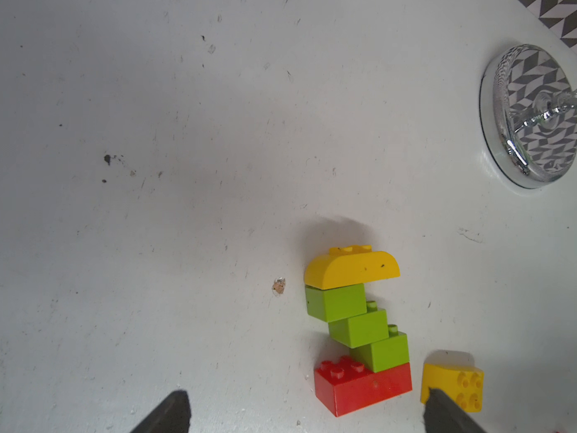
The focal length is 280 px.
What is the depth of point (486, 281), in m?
0.29
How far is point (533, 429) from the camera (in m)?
0.30
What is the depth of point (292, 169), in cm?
22.0
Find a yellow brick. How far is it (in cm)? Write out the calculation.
Position in the image: (460, 380)
Opposite edges: (422, 386), (482, 390)
Apparent size = sqrt((482 - 422)^2 + (390 - 386)^2) = 60 px
Real size ≈ 5.4 cm
Depth = focal length * real size / apparent size = 280 * 5.4 / 60 = 25.2 cm
